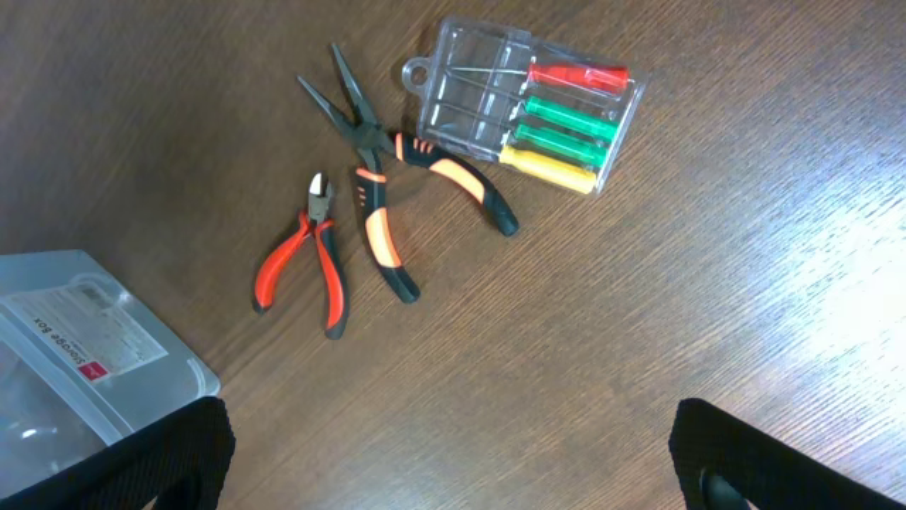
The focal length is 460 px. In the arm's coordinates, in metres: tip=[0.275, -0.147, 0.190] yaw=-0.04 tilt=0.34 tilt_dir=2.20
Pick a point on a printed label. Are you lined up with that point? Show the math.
Printed label: at (92, 333)
Spot straight below the gripper: (520, 259)
Offset right in the picture ≈ -0.279 m
Offset up in the picture ≈ -0.055 m
Picture right, in the arm's axes = (cos(yaw), sin(yaw)) = (cos(-0.04), sin(-0.04)) = (0.999, -0.040)
Picture up, in the arm's axes = (-sin(yaw), cos(yaw)) = (0.040, 0.999)
Move = offset right × picture right + offset up × picture up = -0.279 × (0.999, -0.040) + (-0.055) × (0.040, 0.999) = (-0.281, -0.044) m
Goal = tip + move = (0.275, -0.147) + (-0.281, -0.044) = (-0.006, -0.191) m
Length of the move = √((-0.281)² + (-0.044)²) = 0.284 m
Lined up (within 0.02 m)? 0.284 ≥ 0.02, so no
